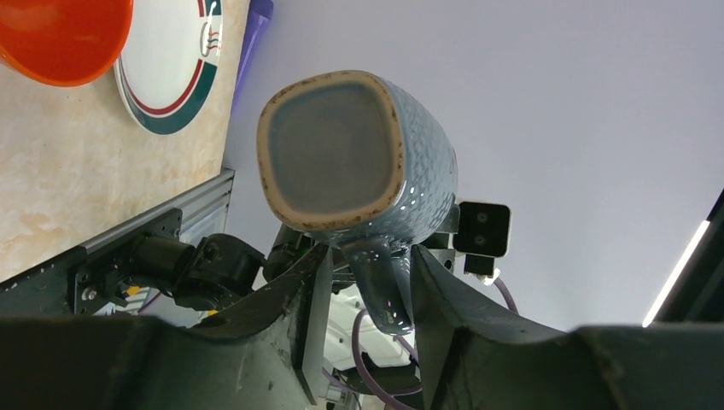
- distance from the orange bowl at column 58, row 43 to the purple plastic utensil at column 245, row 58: 444mm
